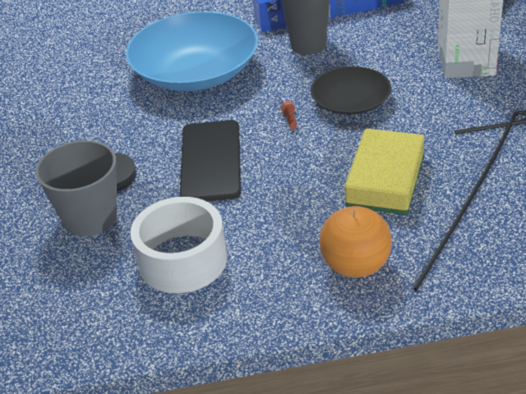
**What's the camera depth reading for the spot at pixel (231, 153) in centimetres?**
Approximately 110.2 cm.

**Depth estimate for the bolt located at (289, 114), please. (in centimetres)**
About 114.4 cm from the camera.

**how far away is the cup located at (78, 171) from the phone located at (210, 161)
(in centimetres)**
roughly 15.3 cm

**Give me the direct distance from the sponge located at (385, 171) to the bolt located at (289, 114). (in centimetres)**
Best guess: 17.8 cm.

**Which is farther from the spot the photo was taken from, the spot at pixel (156, 68) or the spot at pixel (179, 199)?**
The spot at pixel (156, 68), by depth.

**What's farther from the viewpoint: the spot at pixel (20, 368) or the phone located at (210, 161)?**
That's the phone located at (210, 161).

